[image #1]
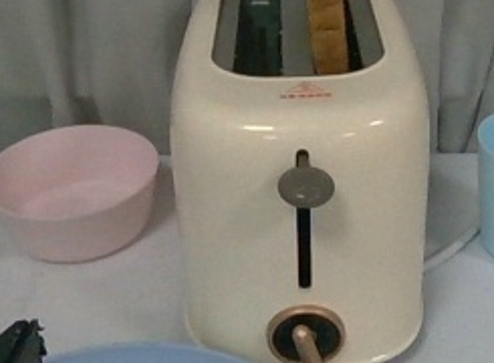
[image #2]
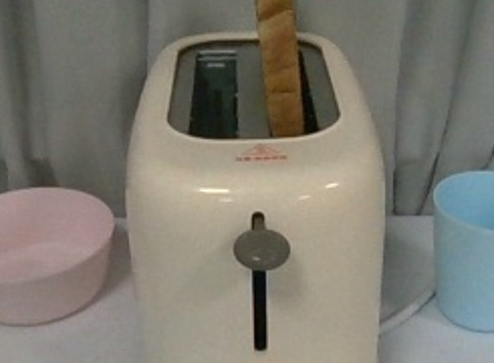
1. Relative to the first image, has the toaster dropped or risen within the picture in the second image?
dropped
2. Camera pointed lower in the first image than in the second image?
yes
